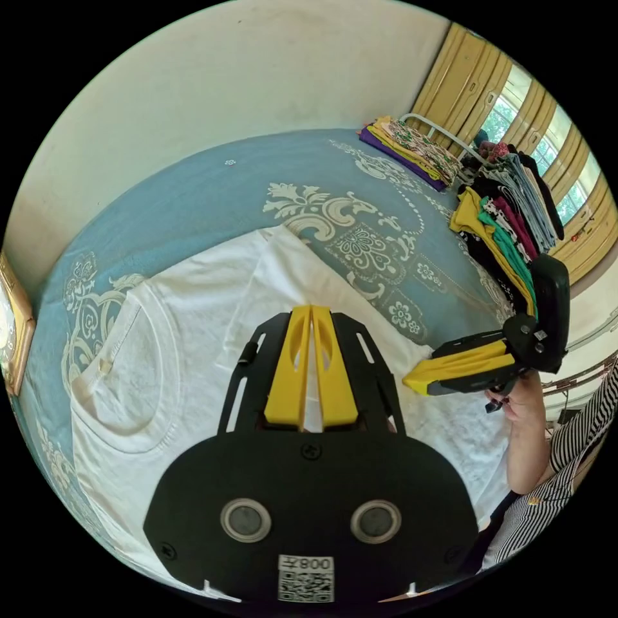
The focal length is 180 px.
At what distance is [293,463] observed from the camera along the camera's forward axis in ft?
0.147

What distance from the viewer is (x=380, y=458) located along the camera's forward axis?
0.147 feet

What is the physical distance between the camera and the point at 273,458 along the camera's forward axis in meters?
0.046
